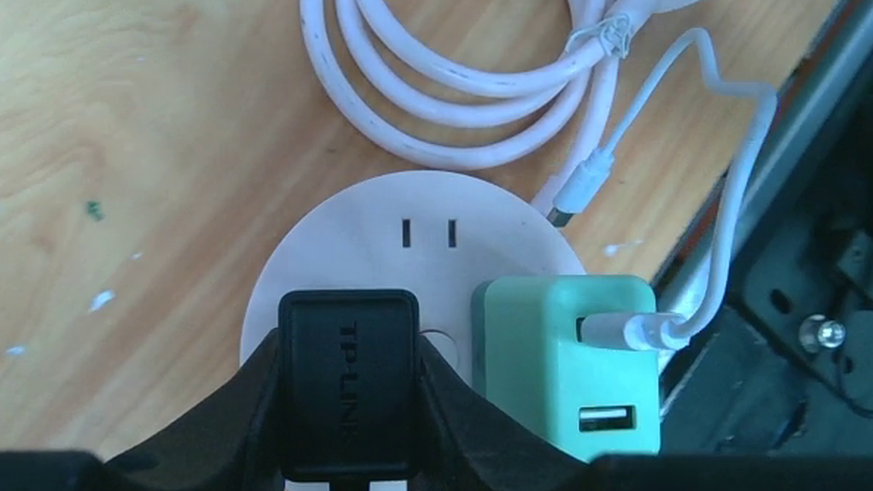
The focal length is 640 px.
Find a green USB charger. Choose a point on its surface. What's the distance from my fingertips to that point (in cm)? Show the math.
Where the fingertips would meet: pixel (355, 345), depth ≈ 14.9 cm
Green USB charger: pixel (573, 388), depth ≈ 12.6 cm
Ahead = object depth - fingertip depth = 12.6 - 14.9 = -2.3 cm
Right of the fingertips ≈ 4.4 cm
Down from the fingertips ≈ 0.6 cm
Straight-line distance = √(ahead² + right² + down²) = √((-2.3)² + 4.4² + 0.6²) = 5.0 cm
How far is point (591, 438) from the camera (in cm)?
12.7
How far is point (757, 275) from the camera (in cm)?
22.5
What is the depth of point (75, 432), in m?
0.18
